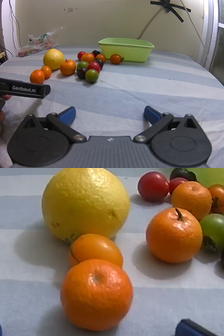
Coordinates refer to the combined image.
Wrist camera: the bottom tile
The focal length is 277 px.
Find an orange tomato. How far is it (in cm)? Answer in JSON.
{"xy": [95, 249], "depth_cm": 17.3}
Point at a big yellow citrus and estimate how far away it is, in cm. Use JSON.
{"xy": [85, 200], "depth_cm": 18.7}
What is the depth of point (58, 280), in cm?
19.0
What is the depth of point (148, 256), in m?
0.209
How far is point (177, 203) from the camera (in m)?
0.241
